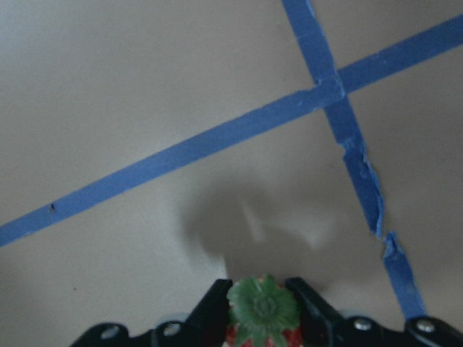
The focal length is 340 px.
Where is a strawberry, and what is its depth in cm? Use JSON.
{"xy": [264, 312], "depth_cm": 12.8}
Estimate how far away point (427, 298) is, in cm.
14.1
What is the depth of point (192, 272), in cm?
15.7
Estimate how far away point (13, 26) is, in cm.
14.4
